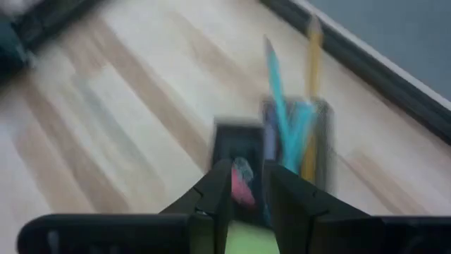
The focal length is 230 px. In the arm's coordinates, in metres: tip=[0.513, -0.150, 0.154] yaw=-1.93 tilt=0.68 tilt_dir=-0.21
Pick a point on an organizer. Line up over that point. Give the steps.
Organizer: at (229, 137)
Spot straight below the gripper: (252, 186)
Error right in the picture ~ -0.027 m
Error up in the picture ~ 0.059 m
Picture right, in the arm's axes = (cos(yaw), sin(yaw)) = (cos(-1.93), sin(-1.93)) = (-0.352, -0.936)
Picture up, in the arm's axes = (-sin(yaw), cos(yaw)) = (0.936, -0.352)
Move = error right * picture right + error up * picture up = -0.027 * (-0.352, -0.936) + 0.059 * (0.936, -0.352) = (0.065, 0.005) m
New position = tip + move = (0.513, -0.150) + (0.065, 0.005) = (0.578, -0.145) m
Distance to move = sqrt(0.065**2 + 0.005**2) = 0.065 m
Lined up already (within 0.02 m)? 0.065 >= 0.02, so no
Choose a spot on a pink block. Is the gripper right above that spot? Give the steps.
Pink block: at (242, 185)
Spot straight below the gripper: (252, 186)
Error right in the picture ~ -0.011 m
Error up in the picture ~ 0.002 m
Picture right, in the arm's axes = (cos(yaw), sin(yaw)) = (cos(-1.93), sin(-1.93)) = (-0.352, -0.936)
Picture up, in the arm's axes = (-sin(yaw), cos(yaw)) = (0.936, -0.352)
Move = error right * picture right + error up * picture up = -0.011 * (-0.352, -0.936) + 0.002 * (0.936, -0.352) = (0.006, 0.010) m
New position = tip + move = (0.513, -0.150) + (0.006, 0.010) = (0.519, -0.140) m
Distance to move = sqrt(0.006**2 + 0.010**2) = 0.012 m
Lined up (within 0.02 m)? 0.012 < 0.02, so yes
